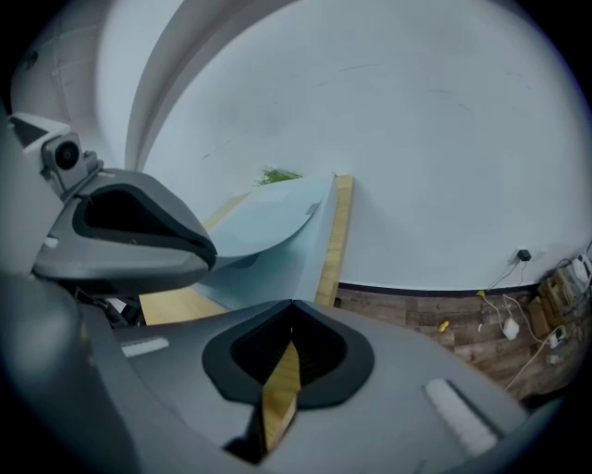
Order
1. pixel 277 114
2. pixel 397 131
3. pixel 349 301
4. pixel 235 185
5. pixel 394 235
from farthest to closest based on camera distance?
pixel 349 301 → pixel 235 185 → pixel 394 235 → pixel 277 114 → pixel 397 131

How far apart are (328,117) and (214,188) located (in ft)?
2.276

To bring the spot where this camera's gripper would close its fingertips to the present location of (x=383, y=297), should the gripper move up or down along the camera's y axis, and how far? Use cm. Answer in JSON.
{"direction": "down", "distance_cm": 33.0}

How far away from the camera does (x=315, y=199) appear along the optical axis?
0.228 metres

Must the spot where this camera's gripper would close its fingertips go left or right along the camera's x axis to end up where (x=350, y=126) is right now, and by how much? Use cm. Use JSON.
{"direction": "right", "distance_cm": 16.2}

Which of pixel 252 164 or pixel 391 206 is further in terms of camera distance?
pixel 252 164

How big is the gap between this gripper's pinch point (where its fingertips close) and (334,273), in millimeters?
106

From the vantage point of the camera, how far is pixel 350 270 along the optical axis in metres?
0.726

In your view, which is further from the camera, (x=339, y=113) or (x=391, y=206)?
(x=391, y=206)

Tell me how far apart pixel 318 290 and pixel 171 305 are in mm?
379

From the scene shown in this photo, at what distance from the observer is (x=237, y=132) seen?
45.4 centimetres

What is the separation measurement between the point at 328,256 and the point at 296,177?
1.132ft

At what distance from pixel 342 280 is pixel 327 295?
714 millimetres

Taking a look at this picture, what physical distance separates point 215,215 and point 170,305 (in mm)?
426

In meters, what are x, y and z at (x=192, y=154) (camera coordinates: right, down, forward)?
(-0.558, -0.446, 0.608)

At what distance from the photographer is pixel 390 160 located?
13.01 inches

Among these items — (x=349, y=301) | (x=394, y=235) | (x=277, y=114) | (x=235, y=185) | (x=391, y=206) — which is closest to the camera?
(x=277, y=114)

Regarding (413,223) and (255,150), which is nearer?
(413,223)

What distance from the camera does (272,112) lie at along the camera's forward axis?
364mm

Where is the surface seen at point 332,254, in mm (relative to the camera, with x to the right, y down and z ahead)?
(61, 30, 218)

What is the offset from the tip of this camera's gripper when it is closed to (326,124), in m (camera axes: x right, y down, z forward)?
(0.101, -0.373, 0.232)

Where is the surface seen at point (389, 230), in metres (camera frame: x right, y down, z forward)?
(0.366, -0.016, 0.477)

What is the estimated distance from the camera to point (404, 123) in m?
0.250

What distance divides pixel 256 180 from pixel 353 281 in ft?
2.453

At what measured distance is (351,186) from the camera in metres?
0.363

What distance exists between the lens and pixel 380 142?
1.021ft

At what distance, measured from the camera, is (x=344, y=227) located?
25.6 centimetres
